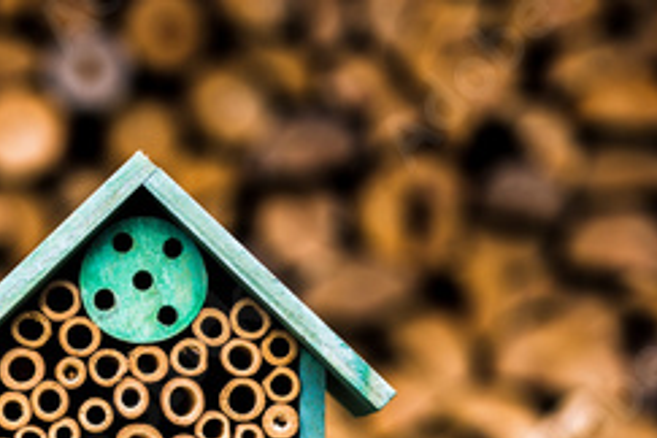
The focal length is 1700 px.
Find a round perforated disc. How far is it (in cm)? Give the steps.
Pixel: (144, 279)
Edge pixels: (82, 285), (206, 277)
Apparent span = √((206 - 82)² + (285 - 277)²) = 124 px
Real span ≈ 5.1 cm
Distance = focal length · real span / apparent span = 1700 · 5.1 / 124 = 69.9 cm
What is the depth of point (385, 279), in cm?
88.6
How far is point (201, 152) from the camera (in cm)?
90.2
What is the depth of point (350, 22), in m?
0.908
